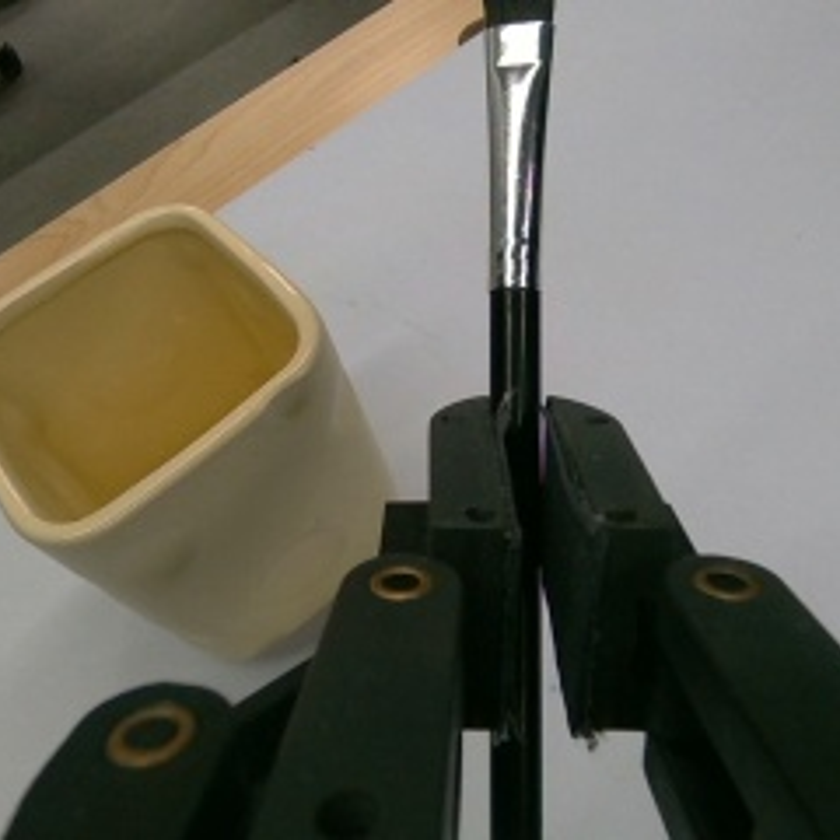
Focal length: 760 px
What depth would a depth sensor at the camera report for the cream square ceramic cup near (148, 404) (m)? Just the number.
Answer: 0.248
Width of the cream square ceramic cup near (148, 404) please. Report lengths in m. Just the number.
Answer: 0.076
How long is the cream square ceramic cup near (148, 404), as best you can tell (m)? Just the number.
Answer: 0.127
